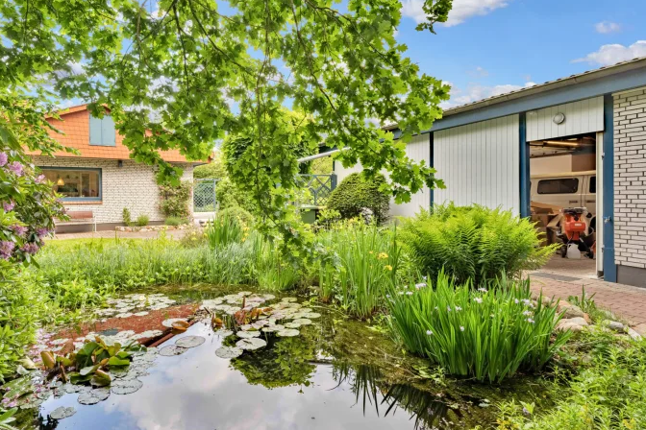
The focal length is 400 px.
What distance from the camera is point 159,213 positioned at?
15.4 m

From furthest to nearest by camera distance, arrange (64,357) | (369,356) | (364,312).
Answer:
(364,312) > (369,356) > (64,357)

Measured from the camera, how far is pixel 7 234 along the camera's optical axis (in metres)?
1.28

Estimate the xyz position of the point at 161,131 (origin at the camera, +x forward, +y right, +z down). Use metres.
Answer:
(2.21, -0.93, -0.47)

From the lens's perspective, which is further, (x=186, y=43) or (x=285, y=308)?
(x=285, y=308)

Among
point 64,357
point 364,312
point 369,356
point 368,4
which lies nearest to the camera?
point 368,4

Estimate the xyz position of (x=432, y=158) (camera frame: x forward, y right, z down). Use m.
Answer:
(9.06, 2.32, -1.23)

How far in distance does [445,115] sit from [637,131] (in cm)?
310

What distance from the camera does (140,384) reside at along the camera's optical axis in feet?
8.70

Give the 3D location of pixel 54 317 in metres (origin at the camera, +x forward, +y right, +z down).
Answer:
(3.63, -2.57, 0.98)

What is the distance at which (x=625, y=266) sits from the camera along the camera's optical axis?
20.0 feet

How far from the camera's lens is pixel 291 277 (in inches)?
205

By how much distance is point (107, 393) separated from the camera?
2.52m

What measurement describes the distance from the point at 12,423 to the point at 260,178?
1.97 metres

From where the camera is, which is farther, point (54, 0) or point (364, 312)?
point (364, 312)

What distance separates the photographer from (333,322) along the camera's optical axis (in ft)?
13.4

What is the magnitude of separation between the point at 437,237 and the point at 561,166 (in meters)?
7.06

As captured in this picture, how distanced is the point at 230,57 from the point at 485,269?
3176 mm

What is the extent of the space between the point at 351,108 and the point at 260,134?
0.51 metres

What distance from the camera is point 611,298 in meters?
5.21

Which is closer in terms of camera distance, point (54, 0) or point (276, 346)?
point (54, 0)

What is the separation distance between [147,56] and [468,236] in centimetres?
331

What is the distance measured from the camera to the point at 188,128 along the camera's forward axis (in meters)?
2.21
